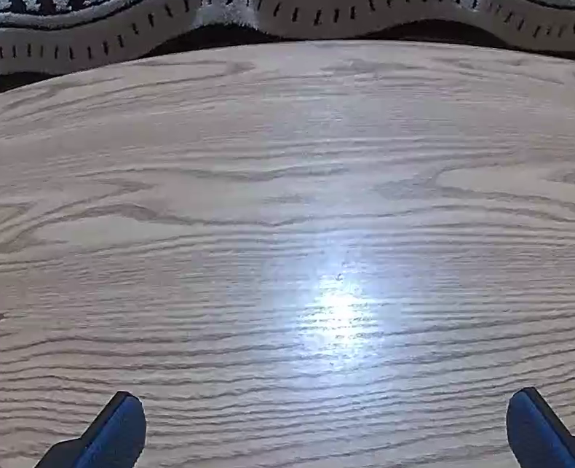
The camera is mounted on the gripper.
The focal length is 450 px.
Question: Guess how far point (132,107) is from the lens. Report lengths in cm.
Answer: 33.1 centimeters from the camera.

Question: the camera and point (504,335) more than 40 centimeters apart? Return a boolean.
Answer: false

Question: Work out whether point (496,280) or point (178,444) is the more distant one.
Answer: Point (496,280) is the farther one.

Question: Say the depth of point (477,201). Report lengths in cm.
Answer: Estimated at 24.2 centimeters.

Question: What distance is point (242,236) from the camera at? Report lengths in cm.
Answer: 23.4 centimeters from the camera.

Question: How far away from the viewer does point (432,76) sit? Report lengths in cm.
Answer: 33.9 centimeters from the camera.

